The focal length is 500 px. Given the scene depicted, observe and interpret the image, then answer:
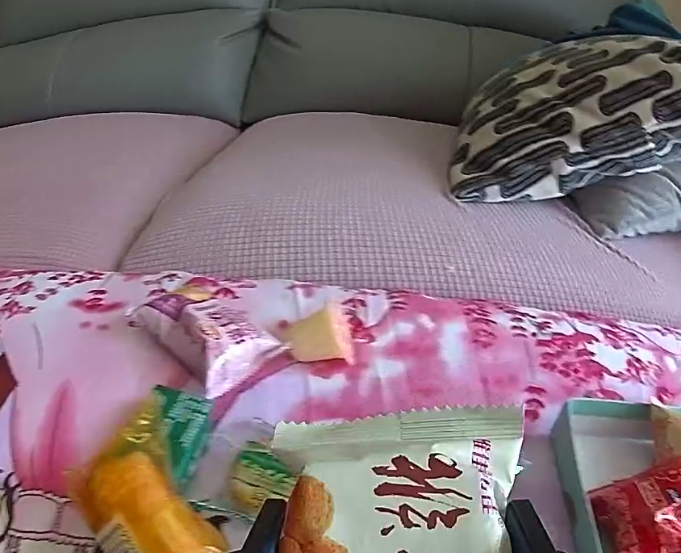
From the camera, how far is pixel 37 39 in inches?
35.08

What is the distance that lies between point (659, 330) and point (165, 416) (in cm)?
41.1

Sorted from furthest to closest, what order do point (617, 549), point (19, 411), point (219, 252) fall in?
point (219, 252) → point (19, 411) → point (617, 549)

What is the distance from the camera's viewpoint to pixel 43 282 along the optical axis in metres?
0.383

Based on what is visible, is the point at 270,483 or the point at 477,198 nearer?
the point at 270,483

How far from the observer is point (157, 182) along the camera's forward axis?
2.090ft

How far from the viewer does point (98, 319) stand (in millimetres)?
344

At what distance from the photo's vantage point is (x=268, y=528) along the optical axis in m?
0.095

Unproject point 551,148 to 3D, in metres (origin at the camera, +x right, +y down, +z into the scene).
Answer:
(0.218, -0.147, 0.488)

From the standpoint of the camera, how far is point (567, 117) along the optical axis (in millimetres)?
481

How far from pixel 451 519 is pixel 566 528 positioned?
0.605ft

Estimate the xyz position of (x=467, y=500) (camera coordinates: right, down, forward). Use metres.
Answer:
(0.027, 0.047, 0.094)

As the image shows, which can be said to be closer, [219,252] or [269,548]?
[269,548]

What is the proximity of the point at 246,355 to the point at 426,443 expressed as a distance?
0.204 m

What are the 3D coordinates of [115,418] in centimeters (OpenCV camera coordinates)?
(-13.7, 7.8, 26.8)

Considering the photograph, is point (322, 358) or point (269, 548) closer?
point (269, 548)

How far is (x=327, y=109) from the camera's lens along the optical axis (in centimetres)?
88.6

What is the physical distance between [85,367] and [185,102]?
72.2 cm

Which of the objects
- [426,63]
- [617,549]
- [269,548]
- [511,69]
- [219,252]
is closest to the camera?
[269,548]

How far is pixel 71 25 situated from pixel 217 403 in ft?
3.377

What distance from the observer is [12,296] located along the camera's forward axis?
360mm

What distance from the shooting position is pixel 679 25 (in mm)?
1026

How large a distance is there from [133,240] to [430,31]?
0.664 metres
